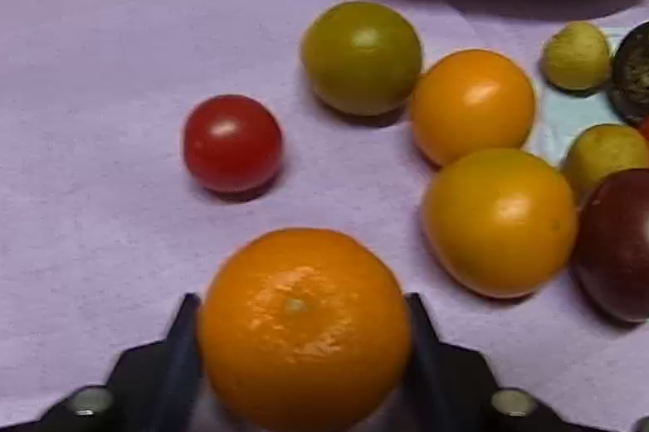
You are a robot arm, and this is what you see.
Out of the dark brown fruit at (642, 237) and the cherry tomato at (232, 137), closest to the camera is the dark brown fruit.
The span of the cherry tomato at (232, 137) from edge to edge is 28 mm.
